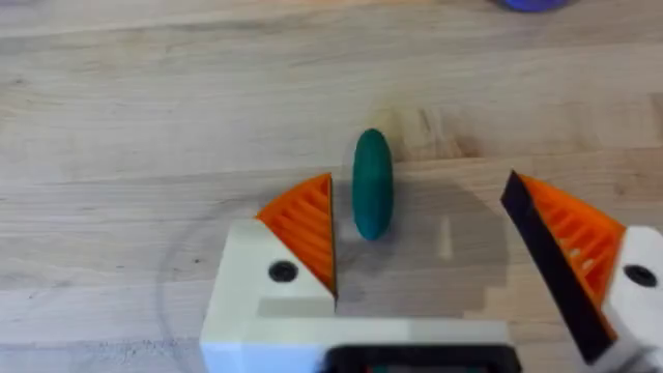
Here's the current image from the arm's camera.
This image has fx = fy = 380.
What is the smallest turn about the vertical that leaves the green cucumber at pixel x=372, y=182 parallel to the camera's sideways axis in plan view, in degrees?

Approximately 90°.

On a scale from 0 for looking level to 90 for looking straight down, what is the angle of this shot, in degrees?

Approximately 85°.

